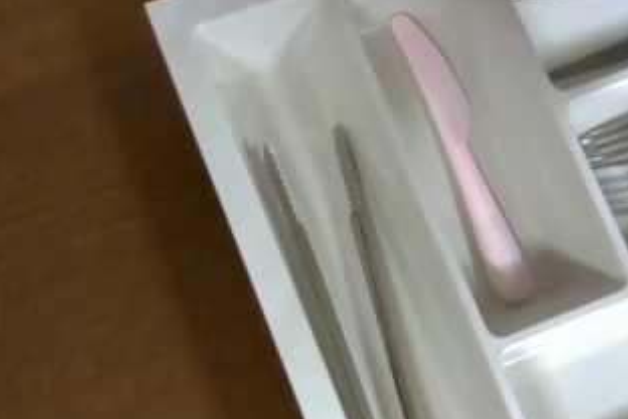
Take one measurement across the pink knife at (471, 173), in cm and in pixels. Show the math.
True size ≈ 17.2 cm
Edge pixels: (411, 17), (521, 301)
Size in the image = √((521 − 411)² + (301 − 17)²) = 305 px
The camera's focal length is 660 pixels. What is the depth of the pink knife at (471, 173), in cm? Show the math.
Depth = focal length × true size ÷ size in the image = 660 × 17.2 ÷ 305 = 37.2 cm
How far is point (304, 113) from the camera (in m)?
0.369
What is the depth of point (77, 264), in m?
0.357
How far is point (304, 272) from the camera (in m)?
0.355
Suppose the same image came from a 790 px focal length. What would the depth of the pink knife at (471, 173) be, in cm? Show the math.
Depth = focal length × true size ÷ size in the image = 790 × 17.2 ÷ 305 = 44.6 cm
